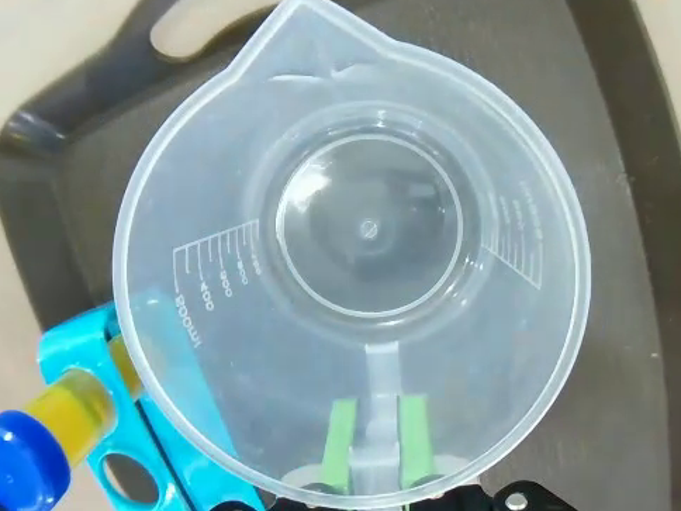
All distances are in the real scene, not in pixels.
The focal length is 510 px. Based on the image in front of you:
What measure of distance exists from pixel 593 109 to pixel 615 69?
0.79 inches

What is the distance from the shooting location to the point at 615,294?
0.660 ft

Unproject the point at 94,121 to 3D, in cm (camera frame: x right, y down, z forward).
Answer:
(-11.6, -6.5, 21.8)

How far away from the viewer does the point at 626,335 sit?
203mm

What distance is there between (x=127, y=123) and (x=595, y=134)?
0.675 feet

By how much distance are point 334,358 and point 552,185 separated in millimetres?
106

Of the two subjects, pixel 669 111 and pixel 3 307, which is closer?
pixel 669 111

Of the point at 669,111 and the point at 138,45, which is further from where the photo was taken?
the point at 138,45

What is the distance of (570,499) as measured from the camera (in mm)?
222

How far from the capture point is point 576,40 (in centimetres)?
18.5

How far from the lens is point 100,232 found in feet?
0.750

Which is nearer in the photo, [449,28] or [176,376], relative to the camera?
[176,376]

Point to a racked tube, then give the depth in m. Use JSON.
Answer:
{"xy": [30, 449], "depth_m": 0.122}

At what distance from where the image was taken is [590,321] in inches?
8.06

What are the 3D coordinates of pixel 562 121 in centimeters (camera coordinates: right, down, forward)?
(9.1, -5.6, 19.2)

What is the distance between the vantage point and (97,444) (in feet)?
0.535

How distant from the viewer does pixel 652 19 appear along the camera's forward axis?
18.1cm

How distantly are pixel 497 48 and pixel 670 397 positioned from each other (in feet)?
0.586
